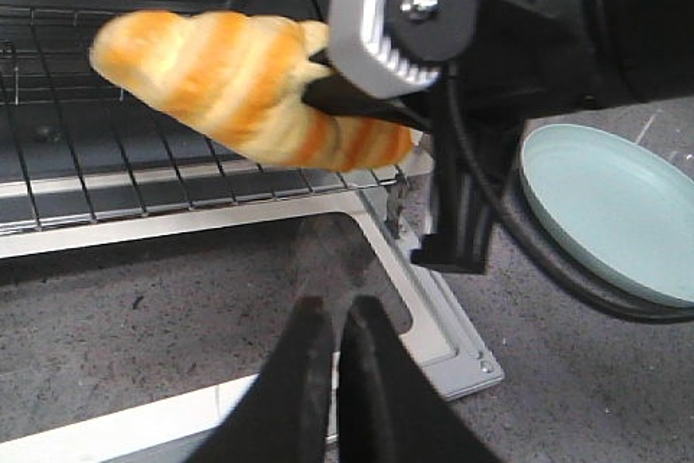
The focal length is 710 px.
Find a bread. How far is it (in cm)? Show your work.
Position in the image: (230, 74)
Edge pixels: (245, 155), (259, 16)
Apparent size = √((259 - 245)² + (155 - 16)²) = 140 px
Real size ≈ 6.0 cm
Depth = focal length × real size / apparent size = 710 × 6.0 / 140 = 30.4 cm
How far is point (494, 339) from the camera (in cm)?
43.0
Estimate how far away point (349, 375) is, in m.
0.098
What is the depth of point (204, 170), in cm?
41.0
